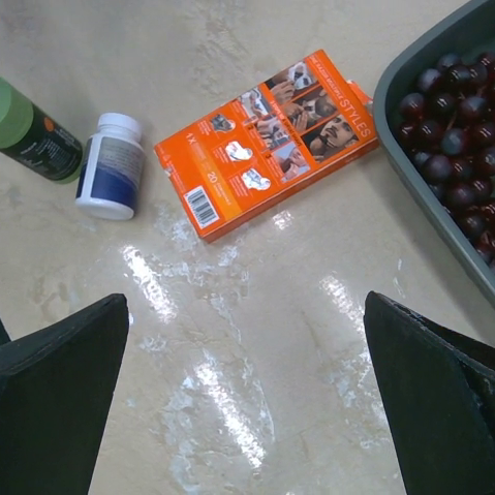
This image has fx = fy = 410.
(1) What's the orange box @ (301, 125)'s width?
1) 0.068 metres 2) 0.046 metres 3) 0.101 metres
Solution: 3
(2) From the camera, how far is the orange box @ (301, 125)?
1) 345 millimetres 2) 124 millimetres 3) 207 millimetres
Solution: 1
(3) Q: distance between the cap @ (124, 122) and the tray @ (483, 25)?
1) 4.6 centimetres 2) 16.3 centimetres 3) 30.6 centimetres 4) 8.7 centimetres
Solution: 3
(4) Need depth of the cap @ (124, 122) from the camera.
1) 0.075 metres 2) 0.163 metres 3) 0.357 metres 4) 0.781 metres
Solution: 3
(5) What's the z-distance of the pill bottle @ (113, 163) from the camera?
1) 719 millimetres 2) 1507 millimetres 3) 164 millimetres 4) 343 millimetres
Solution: 4
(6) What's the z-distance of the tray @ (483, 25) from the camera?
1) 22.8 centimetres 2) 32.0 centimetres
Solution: 2
